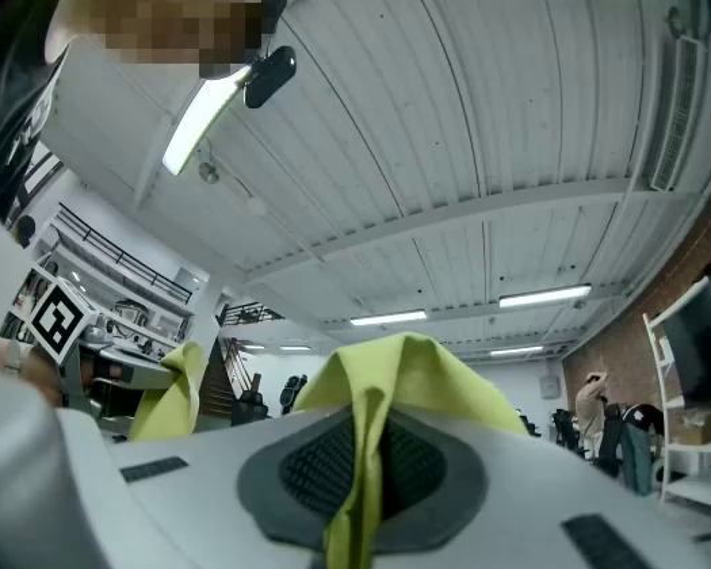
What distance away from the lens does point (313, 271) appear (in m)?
2.921

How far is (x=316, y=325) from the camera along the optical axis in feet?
14.615

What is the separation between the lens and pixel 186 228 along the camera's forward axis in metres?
2.387

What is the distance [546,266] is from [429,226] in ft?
5.708

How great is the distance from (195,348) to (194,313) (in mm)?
2467

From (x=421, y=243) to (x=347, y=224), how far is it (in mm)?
817

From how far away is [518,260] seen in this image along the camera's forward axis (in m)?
2.014

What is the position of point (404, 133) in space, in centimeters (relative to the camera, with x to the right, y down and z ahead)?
(32.6, -107.9, 126.5)

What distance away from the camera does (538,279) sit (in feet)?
7.170

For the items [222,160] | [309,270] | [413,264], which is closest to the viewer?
[222,160]

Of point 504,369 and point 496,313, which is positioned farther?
point 504,369

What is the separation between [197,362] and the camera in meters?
0.218

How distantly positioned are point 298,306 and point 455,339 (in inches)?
145.83

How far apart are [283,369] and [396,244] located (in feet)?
18.749

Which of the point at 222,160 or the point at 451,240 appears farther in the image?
the point at 451,240

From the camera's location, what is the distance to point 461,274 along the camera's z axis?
244.5 centimetres

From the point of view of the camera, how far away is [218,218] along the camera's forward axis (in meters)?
2.214

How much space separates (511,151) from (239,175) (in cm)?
221.7

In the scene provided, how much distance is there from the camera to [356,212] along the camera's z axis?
1.945m

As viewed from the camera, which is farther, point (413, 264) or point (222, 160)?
point (413, 264)

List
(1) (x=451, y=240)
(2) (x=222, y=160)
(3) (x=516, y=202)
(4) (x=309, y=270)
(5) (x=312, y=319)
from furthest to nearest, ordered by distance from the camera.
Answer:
(5) (x=312, y=319) → (4) (x=309, y=270) → (1) (x=451, y=240) → (2) (x=222, y=160) → (3) (x=516, y=202)

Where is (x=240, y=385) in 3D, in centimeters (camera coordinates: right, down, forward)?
(-355.7, 299.6, 539.5)

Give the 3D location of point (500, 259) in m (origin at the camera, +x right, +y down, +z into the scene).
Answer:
(1.686, -0.324, 2.070)
